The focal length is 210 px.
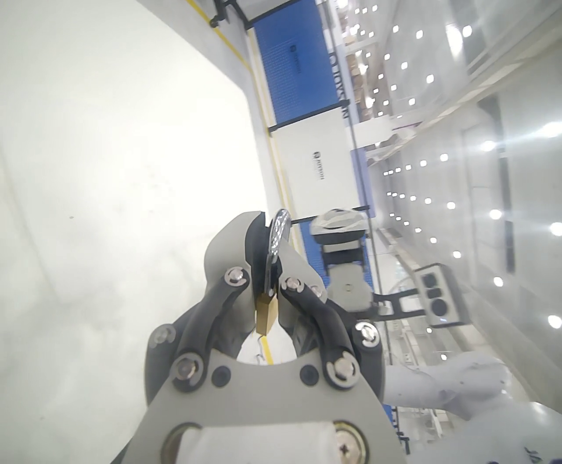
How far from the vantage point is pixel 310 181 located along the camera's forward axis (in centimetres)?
306.1

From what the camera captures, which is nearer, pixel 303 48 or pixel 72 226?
pixel 72 226

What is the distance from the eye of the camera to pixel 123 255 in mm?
248

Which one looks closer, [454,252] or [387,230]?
[454,252]

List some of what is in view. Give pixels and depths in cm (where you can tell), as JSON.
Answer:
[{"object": "shackle", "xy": [277, 229]}, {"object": "lock", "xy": [266, 313]}, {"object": "white table", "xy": [110, 154], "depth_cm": 24.6}]

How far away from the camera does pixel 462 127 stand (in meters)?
4.01

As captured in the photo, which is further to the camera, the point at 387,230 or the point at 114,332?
the point at 387,230

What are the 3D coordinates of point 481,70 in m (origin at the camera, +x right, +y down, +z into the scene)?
(3.324, -2.571, 2.951)

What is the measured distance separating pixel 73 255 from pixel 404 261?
7.87m

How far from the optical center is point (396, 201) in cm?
702.6

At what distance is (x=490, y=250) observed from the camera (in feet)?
13.04

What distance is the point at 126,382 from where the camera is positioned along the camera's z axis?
0.764ft

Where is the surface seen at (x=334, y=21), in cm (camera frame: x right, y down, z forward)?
(80.9, -276.6, 258.2)

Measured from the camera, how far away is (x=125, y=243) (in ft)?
0.83

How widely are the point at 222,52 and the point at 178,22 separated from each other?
705 mm

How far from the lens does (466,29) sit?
9.629 feet

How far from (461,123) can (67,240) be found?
5.99 metres

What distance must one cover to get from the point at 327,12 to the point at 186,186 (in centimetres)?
349.6
